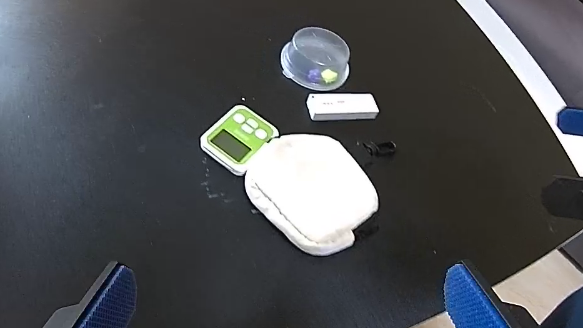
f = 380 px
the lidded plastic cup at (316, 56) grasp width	0.060 m
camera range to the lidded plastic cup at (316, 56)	0.303 m
